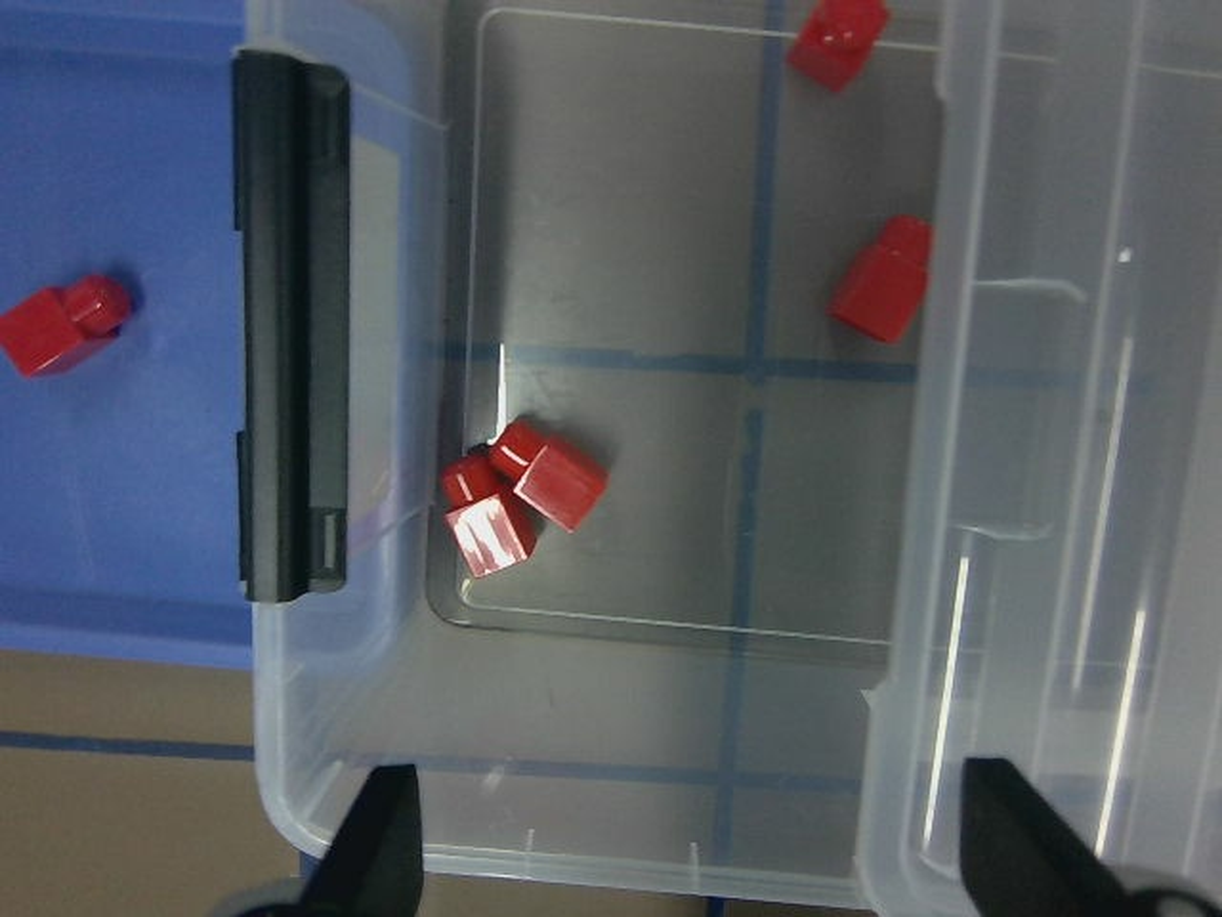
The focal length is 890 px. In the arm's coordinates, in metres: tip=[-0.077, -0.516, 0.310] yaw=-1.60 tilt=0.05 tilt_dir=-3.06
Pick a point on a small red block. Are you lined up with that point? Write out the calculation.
Small red block: pixel (833, 46)
Where the gripper would land: (640, 475)
Gap right in the picture ≈ 0.087 m
Gap up in the picture ≈ 0.197 m
Picture right, in the arm's axes = (cos(yaw), sin(yaw)) = (cos(-1.60), sin(-1.60)) = (-0.029, -1.000)
Picture up, in the arm's axes = (-sin(yaw), cos(yaw)) = (1.000, -0.029)
Move = gap right × picture right + gap up × picture up = 0.087 × (-0.029, -1.000) + 0.197 × (1.000, -0.029) = (0.194, -0.093) m
Goal = tip + move = (-0.077, -0.516) + (0.194, -0.093) = (0.117, -0.609) m
Length of the move = √(0.194² + (-0.093)²) = 0.215 m
Lined up (within 0.02 m)? 0.215 ≥ 0.02, so no
